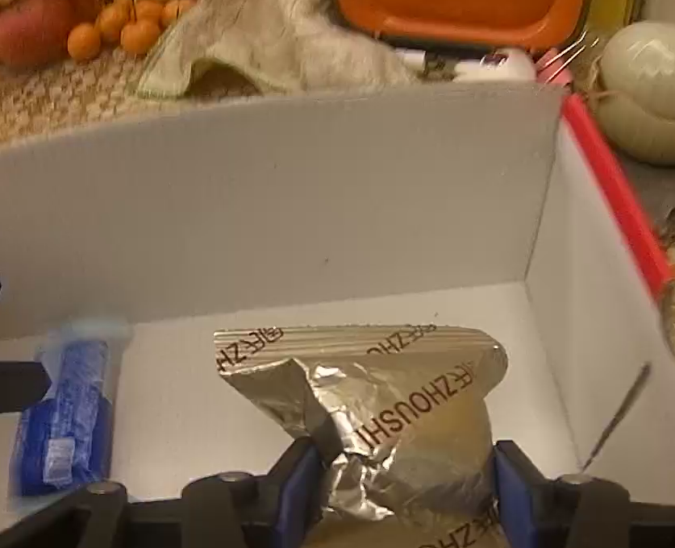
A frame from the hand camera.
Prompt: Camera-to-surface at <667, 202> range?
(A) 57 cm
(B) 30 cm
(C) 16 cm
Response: (B)

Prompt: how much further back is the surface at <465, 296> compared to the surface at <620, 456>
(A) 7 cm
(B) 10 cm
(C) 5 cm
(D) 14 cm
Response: (B)

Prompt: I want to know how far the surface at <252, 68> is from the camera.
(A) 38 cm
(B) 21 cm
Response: (A)

